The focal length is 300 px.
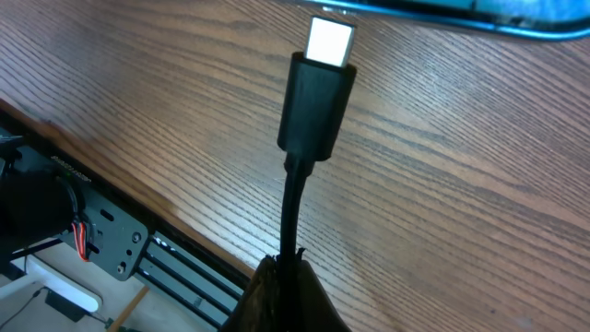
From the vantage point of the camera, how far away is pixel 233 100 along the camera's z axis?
0.863 ft

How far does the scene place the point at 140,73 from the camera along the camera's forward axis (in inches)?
10.90

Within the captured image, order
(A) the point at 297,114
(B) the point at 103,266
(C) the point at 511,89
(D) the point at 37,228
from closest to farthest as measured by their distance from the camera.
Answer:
(A) the point at 297,114
(C) the point at 511,89
(D) the point at 37,228
(B) the point at 103,266

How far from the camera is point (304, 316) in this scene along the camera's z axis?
5.9 cm

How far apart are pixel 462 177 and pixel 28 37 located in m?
0.425

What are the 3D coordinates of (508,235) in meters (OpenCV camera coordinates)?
(0.173, 0.057, 0.236)

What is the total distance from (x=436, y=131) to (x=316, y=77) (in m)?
0.195

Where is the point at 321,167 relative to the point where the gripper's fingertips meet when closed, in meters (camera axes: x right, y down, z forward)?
(0.025, -0.033, 0.163)

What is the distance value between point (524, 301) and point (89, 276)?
1659 mm

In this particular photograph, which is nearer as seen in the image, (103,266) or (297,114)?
(297,114)

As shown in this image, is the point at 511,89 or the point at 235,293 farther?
the point at 235,293

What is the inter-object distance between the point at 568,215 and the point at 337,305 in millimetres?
198

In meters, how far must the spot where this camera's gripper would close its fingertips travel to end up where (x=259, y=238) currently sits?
0.192

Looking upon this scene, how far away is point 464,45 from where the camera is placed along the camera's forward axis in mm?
220

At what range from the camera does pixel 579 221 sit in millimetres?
225

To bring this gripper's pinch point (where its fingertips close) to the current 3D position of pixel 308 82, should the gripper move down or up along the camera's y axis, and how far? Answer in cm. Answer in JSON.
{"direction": "up", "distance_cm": 5.5}

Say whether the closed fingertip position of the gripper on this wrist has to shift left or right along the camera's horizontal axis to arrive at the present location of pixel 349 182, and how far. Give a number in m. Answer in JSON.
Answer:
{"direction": "right", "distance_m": 0.049}

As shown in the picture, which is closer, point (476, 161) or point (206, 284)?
point (476, 161)

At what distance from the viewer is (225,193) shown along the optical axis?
0.280 m

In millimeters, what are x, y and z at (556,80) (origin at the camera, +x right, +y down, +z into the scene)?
(189, -60, 212)

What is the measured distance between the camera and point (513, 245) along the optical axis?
0.778 ft

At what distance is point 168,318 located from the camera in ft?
4.354

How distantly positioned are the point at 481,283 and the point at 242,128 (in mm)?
241

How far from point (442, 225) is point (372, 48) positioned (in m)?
0.154

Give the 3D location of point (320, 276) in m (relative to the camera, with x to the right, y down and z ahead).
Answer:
(0.026, 0.103, 0.275)

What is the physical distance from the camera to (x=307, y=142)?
79 mm

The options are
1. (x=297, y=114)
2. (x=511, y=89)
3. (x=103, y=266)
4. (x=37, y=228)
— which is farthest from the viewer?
(x=103, y=266)
